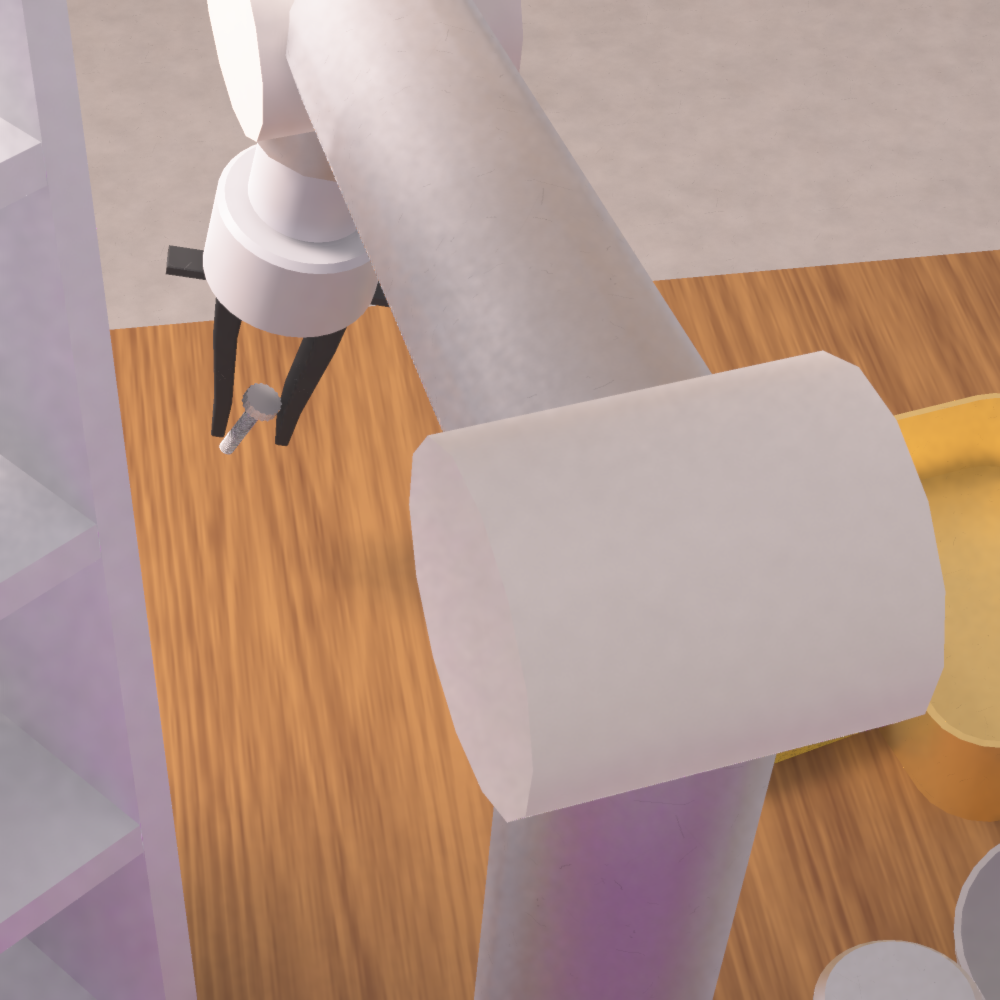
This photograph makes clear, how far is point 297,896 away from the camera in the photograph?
1.16 m

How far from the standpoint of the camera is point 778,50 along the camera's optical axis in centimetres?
306.2

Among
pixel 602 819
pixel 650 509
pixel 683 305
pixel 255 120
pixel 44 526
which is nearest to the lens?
pixel 650 509

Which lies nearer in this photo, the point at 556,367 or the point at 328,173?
the point at 556,367

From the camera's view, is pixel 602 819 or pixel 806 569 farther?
pixel 602 819

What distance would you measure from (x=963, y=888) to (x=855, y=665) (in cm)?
51.0

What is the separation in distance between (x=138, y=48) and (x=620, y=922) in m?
2.50

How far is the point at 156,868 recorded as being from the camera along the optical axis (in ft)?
3.24

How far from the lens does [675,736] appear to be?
60.5 centimetres

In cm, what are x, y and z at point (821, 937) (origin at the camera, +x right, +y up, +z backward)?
(14.7, -19.9, -114.0)

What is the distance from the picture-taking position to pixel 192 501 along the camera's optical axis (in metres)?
1.37

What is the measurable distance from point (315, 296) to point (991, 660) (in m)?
0.40

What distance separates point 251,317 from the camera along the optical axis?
1.13 m

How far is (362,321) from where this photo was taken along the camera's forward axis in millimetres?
1491

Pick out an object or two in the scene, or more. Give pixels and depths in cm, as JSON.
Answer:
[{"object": "bolt", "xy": [256, 409], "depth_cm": 123.4}]

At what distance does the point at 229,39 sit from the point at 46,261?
0.856 feet

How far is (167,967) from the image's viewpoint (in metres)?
1.03

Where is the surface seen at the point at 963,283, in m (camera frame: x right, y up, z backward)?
(0.281, 0.131, -1.519)
